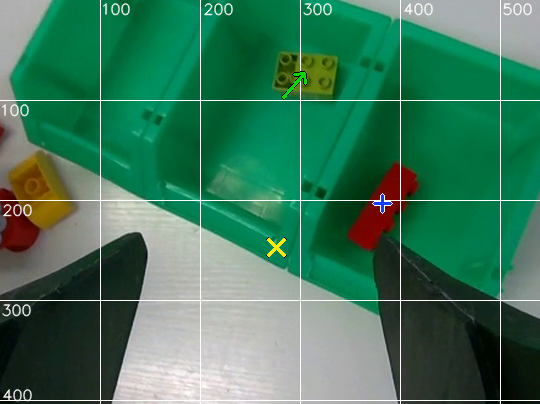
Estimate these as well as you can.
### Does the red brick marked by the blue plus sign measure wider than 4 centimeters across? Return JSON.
{"result": false}

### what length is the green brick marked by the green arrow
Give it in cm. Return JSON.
{"result_cm": 4.8}

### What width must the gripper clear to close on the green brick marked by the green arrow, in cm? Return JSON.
{"result_cm": 3.3}

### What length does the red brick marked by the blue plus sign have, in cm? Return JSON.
{"result_cm": 6.4}

